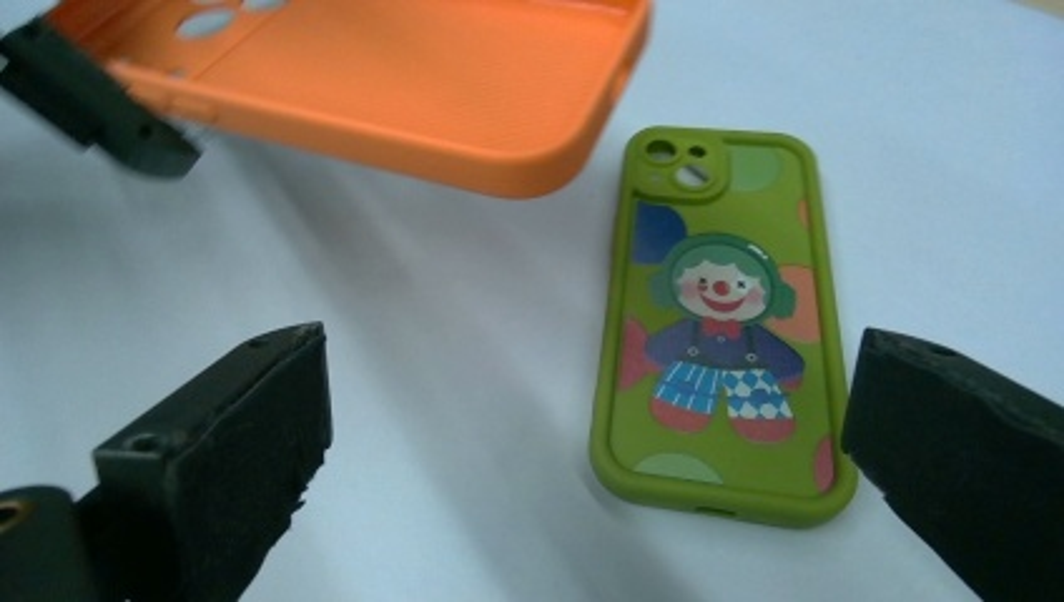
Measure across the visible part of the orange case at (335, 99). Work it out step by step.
True size ≈ 11.8 cm
Edge pixels: (139, 99), (618, 99)
Size in pixels = 618 - 139 = 479 px
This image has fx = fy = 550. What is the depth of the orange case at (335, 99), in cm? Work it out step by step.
Depth = focal length · true size / size in pixels = 550 · 11.8 / 479 = 13.5 cm
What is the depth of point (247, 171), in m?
0.26
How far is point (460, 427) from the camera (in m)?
0.18
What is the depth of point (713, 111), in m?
0.25
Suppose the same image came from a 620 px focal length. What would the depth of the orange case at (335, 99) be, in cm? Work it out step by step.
Depth = focal length · true size / size in pixels = 620 · 11.8 / 479 = 15.3 cm
